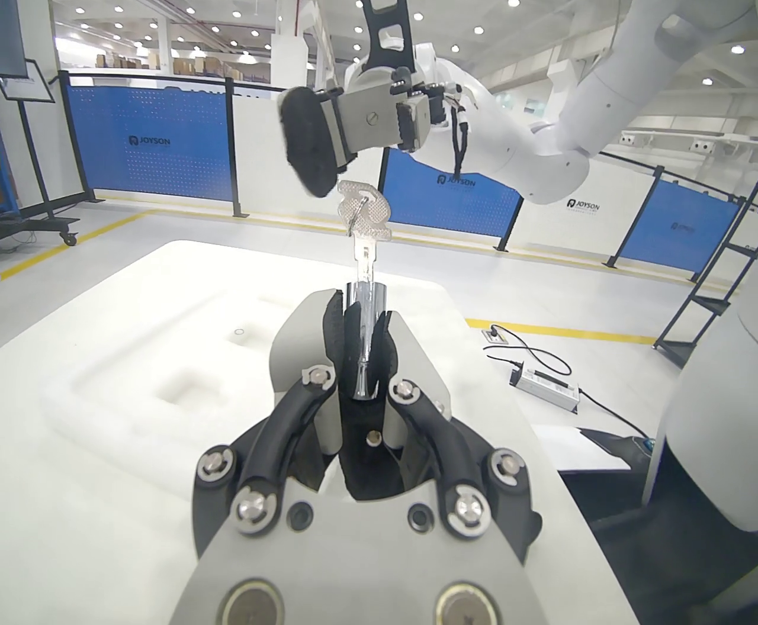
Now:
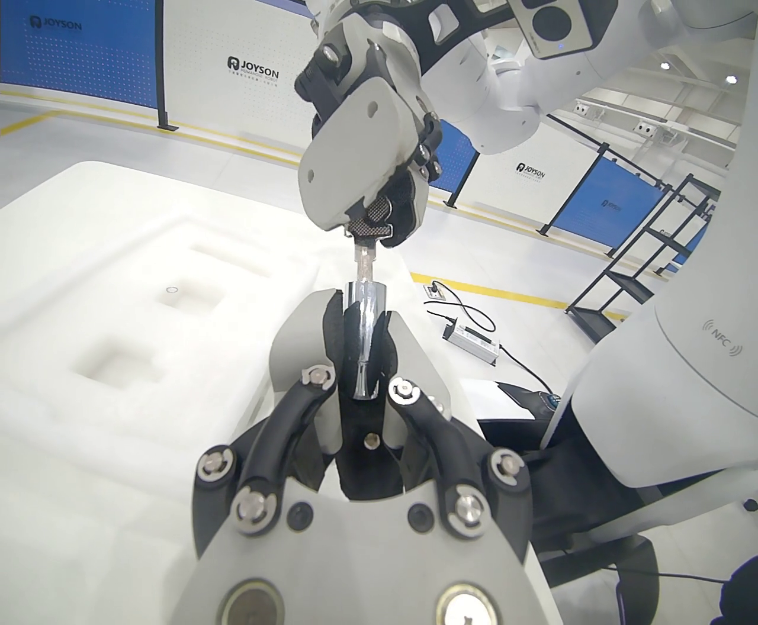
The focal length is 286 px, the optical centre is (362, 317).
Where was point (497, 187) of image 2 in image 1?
[549, 226]
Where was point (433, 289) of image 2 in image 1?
[493, 333]
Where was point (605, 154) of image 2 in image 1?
[662, 176]
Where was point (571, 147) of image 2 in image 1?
[625, 176]
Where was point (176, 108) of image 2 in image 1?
[247, 199]
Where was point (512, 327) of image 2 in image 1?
[592, 369]
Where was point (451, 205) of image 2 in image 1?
[502, 249]
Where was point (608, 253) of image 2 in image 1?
[691, 279]
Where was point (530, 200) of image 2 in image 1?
[589, 234]
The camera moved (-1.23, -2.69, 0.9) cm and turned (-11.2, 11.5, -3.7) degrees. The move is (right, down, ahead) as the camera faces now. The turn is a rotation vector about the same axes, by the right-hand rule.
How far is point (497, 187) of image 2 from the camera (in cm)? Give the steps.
In image 1: (549, 226)
Lens distortion: small
Without the rotation = (549, 226) rotated by (11.2, -11.5, 3.7) degrees = (493, 184)
Parallax in x = 493 - 497 = -4 px, too small to triangulate
Estimated depth ≈ 321.2 cm
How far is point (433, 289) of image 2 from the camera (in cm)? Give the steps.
In image 1: (493, 333)
Lens distortion: small
Without the rotation = (493, 333) rotated by (11.2, -11.5, 3.7) degrees = (430, 284)
Parallax in y = 284 - 289 = -5 px, too small to triangulate
Estimated depth ≈ 180.5 cm
